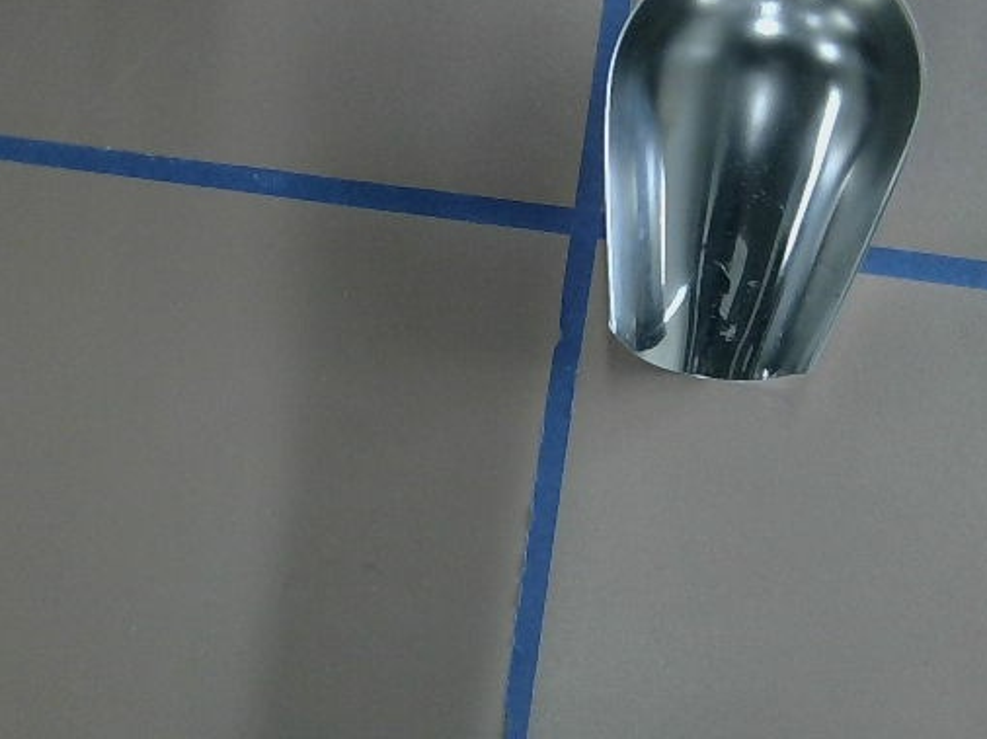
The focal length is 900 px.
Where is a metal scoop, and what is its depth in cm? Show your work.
Pixel: (765, 84)
Edges: (609, 85), (917, 96)
Span in pixels = sqrt((917 - 609)^2 + (96 - 85)^2) = 308 px
True span: about 9.5 cm
Depth = focal length * true span / span in pixels = 900 * 9.5 / 308 = 27.8 cm
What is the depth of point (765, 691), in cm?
32.2
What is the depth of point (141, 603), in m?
0.35
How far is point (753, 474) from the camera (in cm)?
32.3
